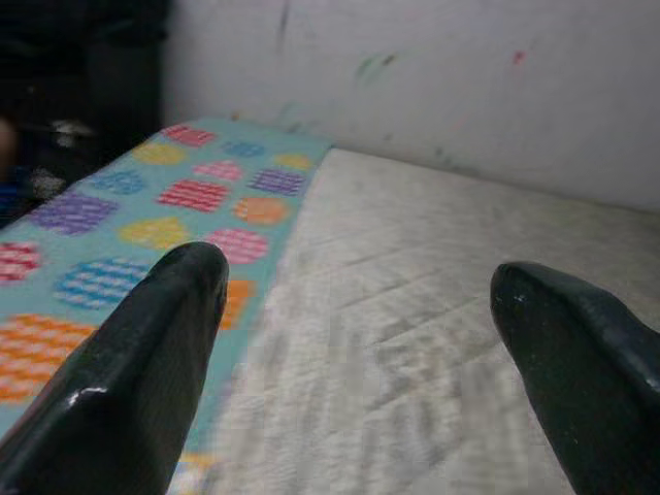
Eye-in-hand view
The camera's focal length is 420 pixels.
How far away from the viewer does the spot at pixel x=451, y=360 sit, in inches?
24.4 in.

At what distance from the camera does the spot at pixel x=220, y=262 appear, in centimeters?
9.7 cm.

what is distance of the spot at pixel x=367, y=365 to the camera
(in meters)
0.582 m.

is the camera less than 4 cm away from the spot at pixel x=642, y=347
No.

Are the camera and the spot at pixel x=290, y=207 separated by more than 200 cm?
No.

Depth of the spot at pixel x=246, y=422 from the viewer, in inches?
18.7 in.

